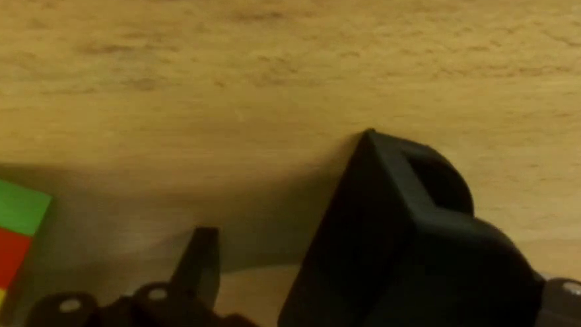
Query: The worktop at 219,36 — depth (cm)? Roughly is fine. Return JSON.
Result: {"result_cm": 12}
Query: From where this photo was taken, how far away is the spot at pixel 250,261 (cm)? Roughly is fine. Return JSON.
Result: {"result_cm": 16}
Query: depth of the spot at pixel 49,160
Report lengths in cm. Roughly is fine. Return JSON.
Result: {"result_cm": 13}
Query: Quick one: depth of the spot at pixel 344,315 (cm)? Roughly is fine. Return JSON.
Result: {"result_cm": 13}
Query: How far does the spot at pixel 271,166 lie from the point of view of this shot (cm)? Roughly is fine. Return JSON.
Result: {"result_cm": 14}
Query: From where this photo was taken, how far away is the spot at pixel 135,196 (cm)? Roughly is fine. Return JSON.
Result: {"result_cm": 14}
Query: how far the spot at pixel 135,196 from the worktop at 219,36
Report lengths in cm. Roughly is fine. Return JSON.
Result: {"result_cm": 5}
